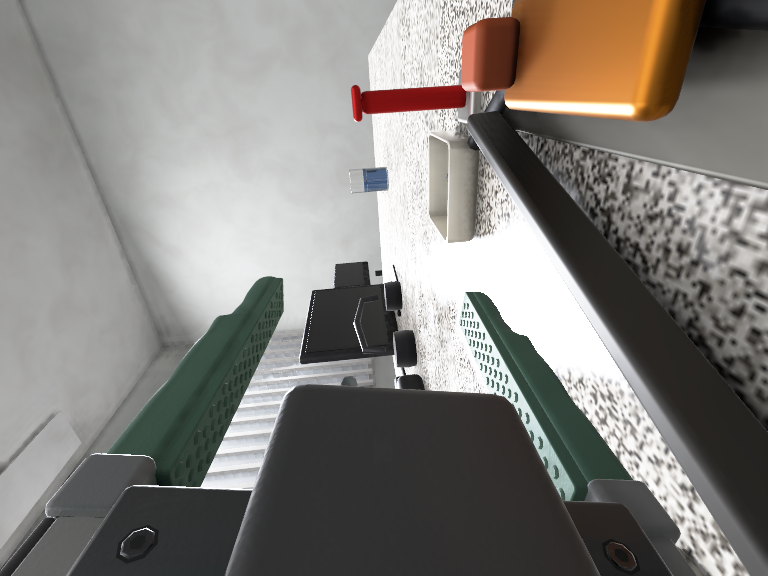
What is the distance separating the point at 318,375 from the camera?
3.40 metres

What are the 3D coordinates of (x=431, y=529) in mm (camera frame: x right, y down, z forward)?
(4, 21, 33)

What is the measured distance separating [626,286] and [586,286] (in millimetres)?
14

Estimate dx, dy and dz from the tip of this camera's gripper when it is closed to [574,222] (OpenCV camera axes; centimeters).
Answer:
(9.0, -3.5, -0.2)

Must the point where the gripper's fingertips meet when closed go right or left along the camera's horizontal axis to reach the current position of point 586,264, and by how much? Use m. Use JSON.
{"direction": "right", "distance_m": 0.086}

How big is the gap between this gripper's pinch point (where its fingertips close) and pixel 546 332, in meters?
0.12

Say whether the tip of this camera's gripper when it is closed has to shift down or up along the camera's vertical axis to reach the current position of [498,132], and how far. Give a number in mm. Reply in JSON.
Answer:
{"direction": "up", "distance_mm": 103}

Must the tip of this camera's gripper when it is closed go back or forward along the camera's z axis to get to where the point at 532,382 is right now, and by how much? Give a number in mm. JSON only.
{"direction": "back", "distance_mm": 62}

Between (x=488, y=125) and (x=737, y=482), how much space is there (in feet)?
0.70

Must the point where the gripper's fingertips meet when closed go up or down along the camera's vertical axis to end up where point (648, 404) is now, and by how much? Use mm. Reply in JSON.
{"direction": "down", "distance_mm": 30}

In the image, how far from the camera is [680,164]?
120mm

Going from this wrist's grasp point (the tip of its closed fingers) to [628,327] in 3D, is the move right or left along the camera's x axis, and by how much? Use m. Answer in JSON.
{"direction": "right", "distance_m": 0.088}

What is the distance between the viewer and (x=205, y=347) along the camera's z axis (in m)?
0.11

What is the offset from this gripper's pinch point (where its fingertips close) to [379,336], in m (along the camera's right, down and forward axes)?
(-0.012, 0.174, 1.203)

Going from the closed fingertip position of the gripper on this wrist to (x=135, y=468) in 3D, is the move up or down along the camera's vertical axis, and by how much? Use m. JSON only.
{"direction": "down", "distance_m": 0.027}

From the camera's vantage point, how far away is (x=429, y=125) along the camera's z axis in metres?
0.52

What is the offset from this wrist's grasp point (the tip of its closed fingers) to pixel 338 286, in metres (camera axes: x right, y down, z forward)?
(-0.357, -0.018, 2.781)

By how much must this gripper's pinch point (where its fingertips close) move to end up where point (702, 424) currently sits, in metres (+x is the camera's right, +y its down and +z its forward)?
(0.093, 0.032, -0.065)

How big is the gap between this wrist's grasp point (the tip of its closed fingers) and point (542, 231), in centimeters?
8.3
